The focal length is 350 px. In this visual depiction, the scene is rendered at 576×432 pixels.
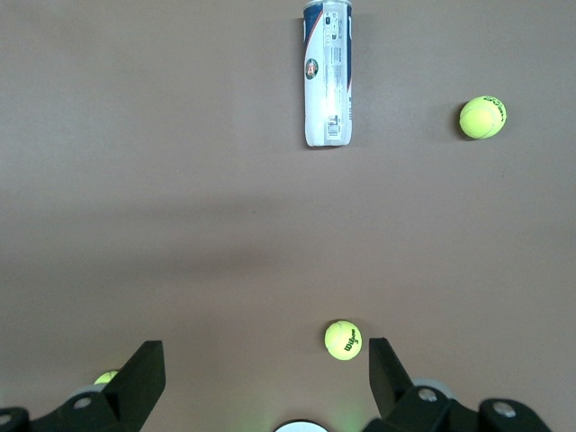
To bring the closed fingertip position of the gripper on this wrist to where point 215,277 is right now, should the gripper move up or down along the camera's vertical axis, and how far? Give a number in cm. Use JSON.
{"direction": "down", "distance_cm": 5.4}

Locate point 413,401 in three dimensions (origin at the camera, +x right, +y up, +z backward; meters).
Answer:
(0.036, -0.054, -0.101)

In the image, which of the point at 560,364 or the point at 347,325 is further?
the point at 560,364

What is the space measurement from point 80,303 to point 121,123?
1.172ft

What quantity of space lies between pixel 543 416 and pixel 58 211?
3.393 feet

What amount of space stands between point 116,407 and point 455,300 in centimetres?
66.8

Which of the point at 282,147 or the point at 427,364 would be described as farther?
the point at 427,364

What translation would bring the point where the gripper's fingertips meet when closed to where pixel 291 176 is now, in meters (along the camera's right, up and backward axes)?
(0.012, 0.131, -0.454)

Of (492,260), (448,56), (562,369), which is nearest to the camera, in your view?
(448,56)

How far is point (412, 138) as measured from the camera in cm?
60.1

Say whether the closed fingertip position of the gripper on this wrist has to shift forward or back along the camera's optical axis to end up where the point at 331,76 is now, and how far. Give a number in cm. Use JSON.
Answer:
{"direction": "forward", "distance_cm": 35.9}

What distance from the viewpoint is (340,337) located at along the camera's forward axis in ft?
2.03

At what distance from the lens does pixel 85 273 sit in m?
0.66

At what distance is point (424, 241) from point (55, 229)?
0.68 m

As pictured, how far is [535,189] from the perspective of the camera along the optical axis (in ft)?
2.01

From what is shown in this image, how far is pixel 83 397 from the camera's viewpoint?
105mm

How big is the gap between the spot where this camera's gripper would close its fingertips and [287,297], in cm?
50.7

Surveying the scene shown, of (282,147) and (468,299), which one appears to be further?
(468,299)

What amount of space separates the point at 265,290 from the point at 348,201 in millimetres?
228

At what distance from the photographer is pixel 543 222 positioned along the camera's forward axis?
62.6 centimetres

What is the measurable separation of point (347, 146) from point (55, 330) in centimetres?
66.9

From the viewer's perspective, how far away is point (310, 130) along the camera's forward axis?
55.9 cm

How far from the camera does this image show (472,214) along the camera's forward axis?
626mm

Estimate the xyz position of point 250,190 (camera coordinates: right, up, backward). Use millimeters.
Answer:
(-71, 48, -623)

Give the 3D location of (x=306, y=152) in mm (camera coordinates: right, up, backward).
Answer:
(28, 113, -609)

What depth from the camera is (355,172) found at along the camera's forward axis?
61.4cm

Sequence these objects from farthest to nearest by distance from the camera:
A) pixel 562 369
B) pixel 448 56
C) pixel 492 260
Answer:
1. pixel 562 369
2. pixel 492 260
3. pixel 448 56
